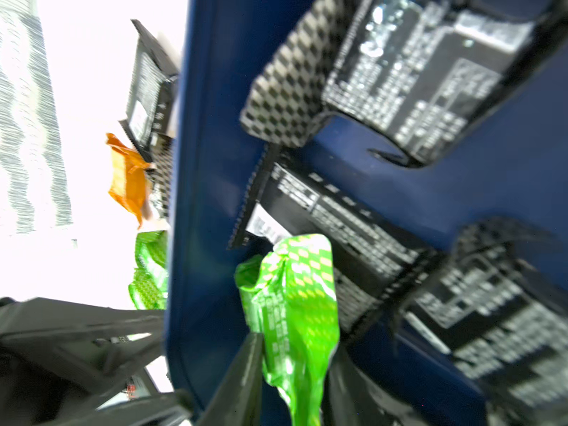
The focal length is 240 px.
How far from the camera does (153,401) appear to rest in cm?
9.5

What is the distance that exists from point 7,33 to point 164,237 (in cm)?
44.3

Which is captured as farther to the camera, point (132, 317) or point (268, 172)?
point (132, 317)

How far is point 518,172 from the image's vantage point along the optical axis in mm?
66

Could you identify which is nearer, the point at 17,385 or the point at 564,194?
the point at 564,194

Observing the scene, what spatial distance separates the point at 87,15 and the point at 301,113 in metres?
0.31

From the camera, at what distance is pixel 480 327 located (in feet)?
0.21

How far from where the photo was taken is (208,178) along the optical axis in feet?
0.27

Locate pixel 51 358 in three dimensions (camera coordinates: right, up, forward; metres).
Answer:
(-0.112, -0.065, 0.117)

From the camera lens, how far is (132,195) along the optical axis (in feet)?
0.74

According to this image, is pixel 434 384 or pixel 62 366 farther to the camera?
pixel 62 366

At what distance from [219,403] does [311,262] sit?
44mm

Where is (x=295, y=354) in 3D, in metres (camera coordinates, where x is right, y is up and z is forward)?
(0.004, -0.046, 0.083)

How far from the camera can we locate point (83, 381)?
0.13 m

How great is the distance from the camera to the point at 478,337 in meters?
0.06

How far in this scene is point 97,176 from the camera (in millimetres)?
330

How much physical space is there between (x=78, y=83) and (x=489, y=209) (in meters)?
0.43

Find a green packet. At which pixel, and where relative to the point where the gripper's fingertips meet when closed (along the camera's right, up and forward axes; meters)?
[292,295], offset (0.001, 0.023, -0.013)
